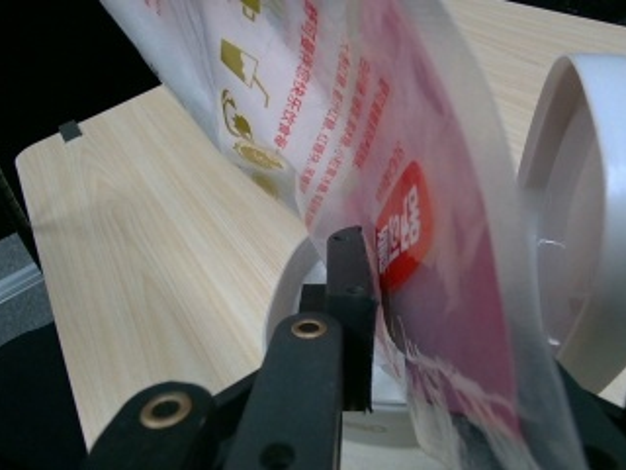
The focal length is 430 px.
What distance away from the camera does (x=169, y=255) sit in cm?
33.9

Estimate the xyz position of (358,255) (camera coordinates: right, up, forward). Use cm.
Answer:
(1.1, -0.5, 9.9)

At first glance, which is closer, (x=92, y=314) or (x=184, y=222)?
(x=92, y=314)

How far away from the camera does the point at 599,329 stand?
0.242 ft

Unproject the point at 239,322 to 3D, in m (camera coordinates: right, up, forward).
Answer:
(-0.048, -0.057, 0.282)

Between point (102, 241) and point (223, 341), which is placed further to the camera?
point (102, 241)

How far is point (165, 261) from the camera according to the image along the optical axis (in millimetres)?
337

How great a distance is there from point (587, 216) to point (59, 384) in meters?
0.410

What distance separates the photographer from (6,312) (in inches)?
47.90

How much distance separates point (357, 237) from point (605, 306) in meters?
0.057

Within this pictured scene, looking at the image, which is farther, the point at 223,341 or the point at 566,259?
the point at 223,341

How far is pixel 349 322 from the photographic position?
0.083m

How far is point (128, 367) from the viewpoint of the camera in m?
0.278

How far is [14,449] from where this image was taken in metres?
0.339

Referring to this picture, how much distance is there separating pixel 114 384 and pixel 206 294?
0.255 ft

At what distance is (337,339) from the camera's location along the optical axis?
7.1 centimetres

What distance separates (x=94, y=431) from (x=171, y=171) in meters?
0.242
